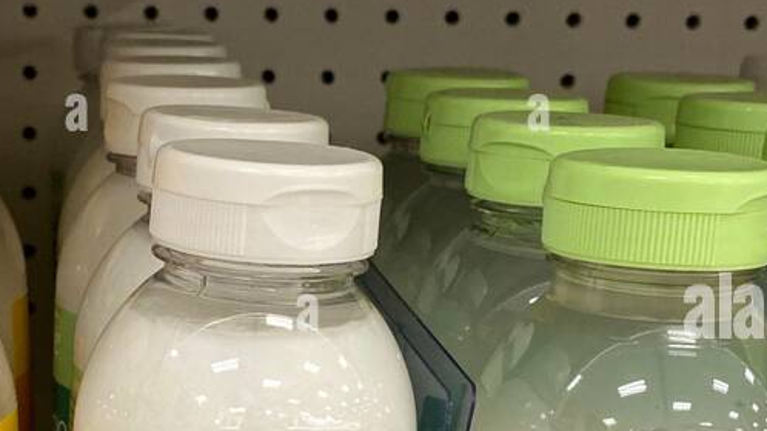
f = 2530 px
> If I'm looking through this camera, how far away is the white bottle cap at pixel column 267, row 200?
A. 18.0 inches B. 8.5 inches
A. 18.0 inches
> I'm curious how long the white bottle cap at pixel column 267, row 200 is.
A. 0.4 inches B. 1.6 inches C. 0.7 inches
B. 1.6 inches
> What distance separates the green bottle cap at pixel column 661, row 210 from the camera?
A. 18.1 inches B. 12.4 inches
A. 18.1 inches
